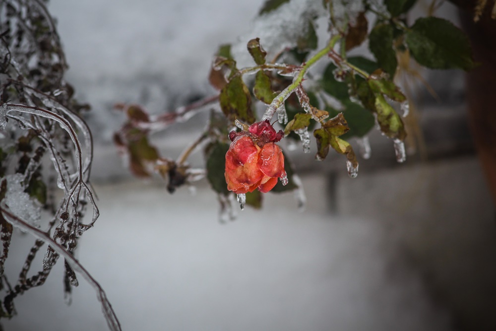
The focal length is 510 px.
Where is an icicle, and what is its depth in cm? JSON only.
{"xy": [299, 193], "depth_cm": 40.7}
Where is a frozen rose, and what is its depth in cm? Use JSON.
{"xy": [254, 159], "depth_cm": 25.6}
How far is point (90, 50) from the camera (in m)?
0.56
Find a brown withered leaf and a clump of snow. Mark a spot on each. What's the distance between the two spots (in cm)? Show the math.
Brown withered leaf: pixel (356, 32), depth ≈ 37.5 cm
Clump of snow: pixel (21, 200), depth ≈ 31.5 cm
Difference across the image ≈ 24.8 cm
Depth difference = 37.5 - 31.5 = 6.0 cm
Total distance = √(difference across the image² + depth difference²) = √(24.8² + 6.0²) = 25.5 cm
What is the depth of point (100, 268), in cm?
53.3
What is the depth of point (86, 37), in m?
0.56
